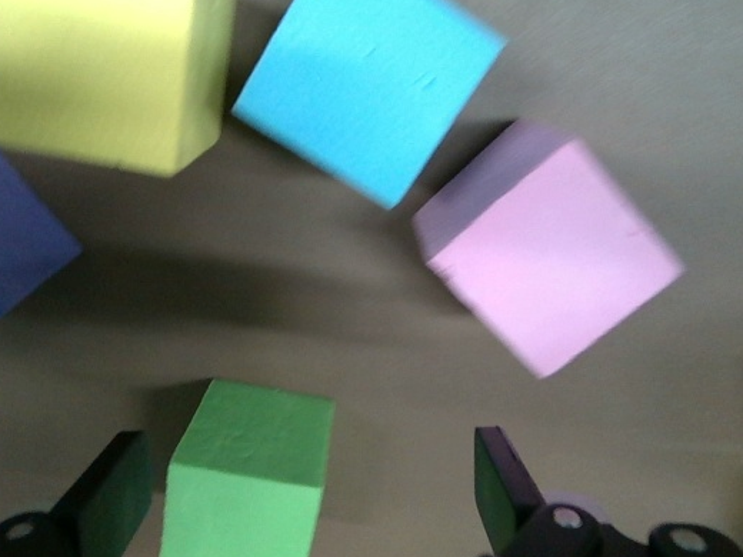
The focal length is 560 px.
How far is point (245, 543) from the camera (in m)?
0.220
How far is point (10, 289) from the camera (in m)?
0.203
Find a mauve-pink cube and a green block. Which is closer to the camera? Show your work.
Mauve-pink cube: pixel (535, 237), depth ≈ 18.2 cm
Green block: pixel (249, 463), depth ≈ 21.9 cm
Depths: 18.2 < 21.9
Answer: mauve-pink cube
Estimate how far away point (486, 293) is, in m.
0.188
